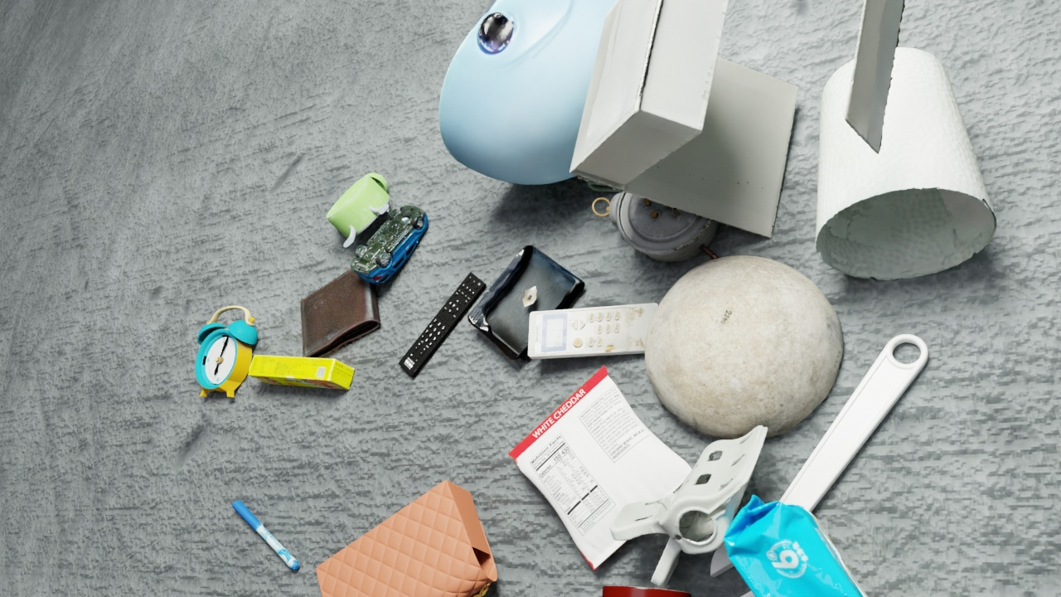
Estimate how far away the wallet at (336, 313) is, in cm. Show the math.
Edge pixels: (301, 331), (375, 294)
Real size ≈ 10.8 cm
Size in the image = sqrt((375 - 301)^2 + (331 - 294)^2) = 83 px
Focal length ≈ 760 px
Distance from the camera = focal length * real size / size in the image = 760 * 10.8 / 83 = 98.9 cm
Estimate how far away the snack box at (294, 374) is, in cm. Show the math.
Edge pixels: (249, 367), (353, 375)
Real size ≈ 13.3 cm
Size in the image = sqrt((353 - 249)^2 + (375 - 367)^2) = 104 px
Distance from the camera = focal length * real size / size in the image = 760 * 13.3 / 104 = 97.2 cm
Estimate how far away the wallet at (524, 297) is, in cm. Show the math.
Edge pixels: (558, 263), (493, 342)
Real size ≈ 11.4 cm
Size in the image = sqrt((558 - 493)^2 + (342 - 263)^2) = 102 px
Distance from the camera = focal length * real size / size in the image = 760 * 11.4 / 102 = 84.9 cm
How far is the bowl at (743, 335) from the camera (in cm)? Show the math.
Edge pixels: (645, 346), (843, 346)
Real size ≈ 17.8 cm
Size in the image = 843 - 645 = 198 px
Distance from the camera = focal length * real size / size in the image = 760 * 17.8 / 198 = 68.3 cm
